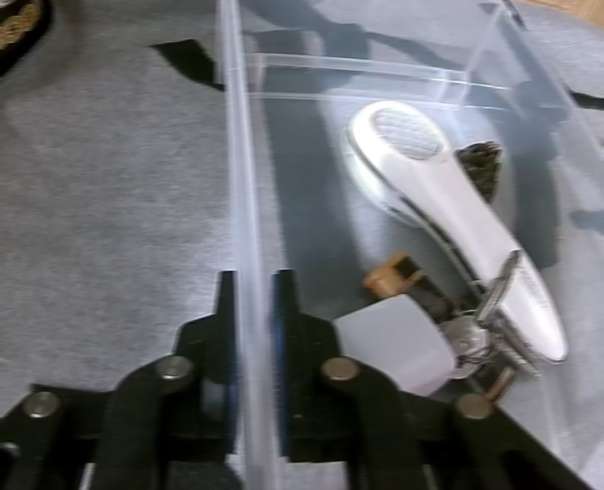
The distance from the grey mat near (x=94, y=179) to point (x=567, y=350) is 9.7 inches.
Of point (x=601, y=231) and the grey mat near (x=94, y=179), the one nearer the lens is point (x=601, y=231).
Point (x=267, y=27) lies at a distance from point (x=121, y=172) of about 4.1 inches.
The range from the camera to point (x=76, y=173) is 7.2 inches.
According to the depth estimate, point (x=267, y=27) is 7.7 inches from the camera.
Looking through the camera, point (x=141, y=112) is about 8.0 inches away.
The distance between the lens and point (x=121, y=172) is 7.4 inches.
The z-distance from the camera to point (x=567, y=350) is 7.2 inches.
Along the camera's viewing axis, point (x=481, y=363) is 6.2 inches out.
